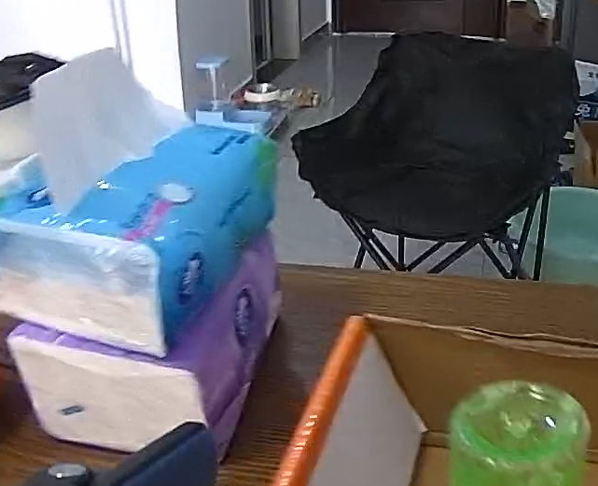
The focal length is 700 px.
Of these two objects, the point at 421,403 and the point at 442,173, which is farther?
the point at 442,173

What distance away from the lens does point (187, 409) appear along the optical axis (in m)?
0.301

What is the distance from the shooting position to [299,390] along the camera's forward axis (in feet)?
1.187

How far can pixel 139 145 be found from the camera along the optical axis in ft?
1.090

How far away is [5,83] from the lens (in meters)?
0.330

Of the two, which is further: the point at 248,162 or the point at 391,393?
the point at 248,162

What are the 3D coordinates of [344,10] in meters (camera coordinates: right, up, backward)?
(0.265, 1.542, -4.471)

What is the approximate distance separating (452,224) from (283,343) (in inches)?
38.09

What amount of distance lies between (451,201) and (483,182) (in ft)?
0.282

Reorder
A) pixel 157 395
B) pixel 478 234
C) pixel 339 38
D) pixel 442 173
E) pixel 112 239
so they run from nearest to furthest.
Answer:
1. pixel 112 239
2. pixel 157 395
3. pixel 478 234
4. pixel 442 173
5. pixel 339 38

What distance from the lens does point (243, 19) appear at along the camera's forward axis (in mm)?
3197

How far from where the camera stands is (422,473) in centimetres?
29.8

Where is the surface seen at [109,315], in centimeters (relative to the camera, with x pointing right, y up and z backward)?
(-8.1, -3.0, -28.8)

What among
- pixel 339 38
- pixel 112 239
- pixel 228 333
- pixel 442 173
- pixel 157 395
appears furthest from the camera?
pixel 339 38

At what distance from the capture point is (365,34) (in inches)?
173.83

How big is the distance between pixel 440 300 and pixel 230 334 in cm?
14.8

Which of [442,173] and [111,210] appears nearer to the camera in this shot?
[111,210]

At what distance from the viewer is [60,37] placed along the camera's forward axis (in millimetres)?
2652

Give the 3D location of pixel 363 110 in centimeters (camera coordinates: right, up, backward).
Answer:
(14.0, 29.9, -155.5)

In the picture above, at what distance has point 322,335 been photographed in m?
0.404

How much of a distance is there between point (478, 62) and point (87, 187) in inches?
53.42

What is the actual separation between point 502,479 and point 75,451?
0.834ft

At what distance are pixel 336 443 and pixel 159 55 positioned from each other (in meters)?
2.537
